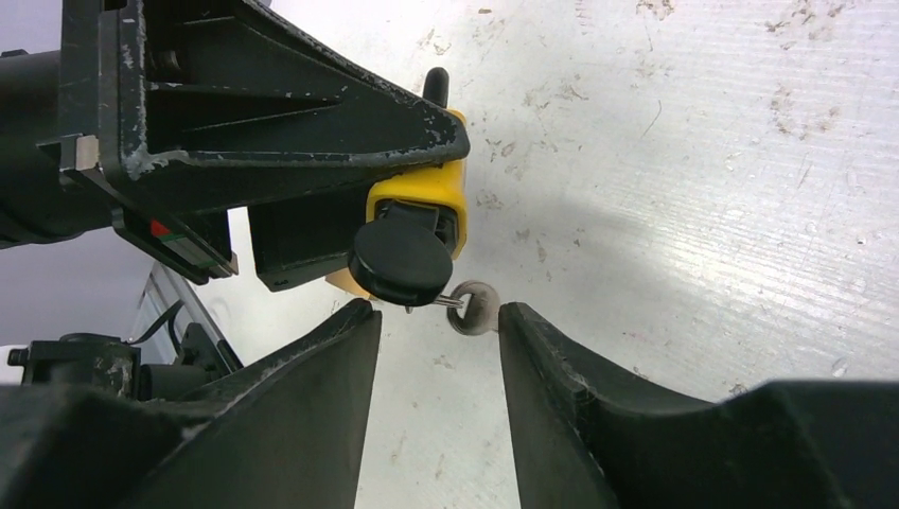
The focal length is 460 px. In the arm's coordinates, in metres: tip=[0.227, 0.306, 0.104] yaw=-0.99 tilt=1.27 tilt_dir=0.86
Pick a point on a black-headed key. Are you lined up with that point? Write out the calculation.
Black-headed key: at (401, 260)
Spot straight below the gripper: (576, 337)
Offset right in the picture ≈ 0.027 m (measured parallel to the ground, though from here the point appears left of the landing spot)
Offset up in the picture ≈ 0.003 m
Picture right, in the arm's axes = (cos(yaw), sin(yaw)) = (cos(-0.99), sin(-0.99)) = (0.549, -0.836)
Picture up, in the arm's axes = (-sin(yaw), cos(yaw)) = (0.836, 0.549)
Move = offset right * picture right + offset up * picture up = 0.027 * (0.549, -0.836) + 0.003 * (0.836, 0.549) = (0.017, -0.021) m
Target = tip + move = (0.227, 0.306) + (0.017, -0.021) = (0.244, 0.285) m
Length of the move = sqrt(0.017^2 + (-0.021)^2) = 0.027 m
Lined up (within 0.02 m)? 0.027 >= 0.02, so no
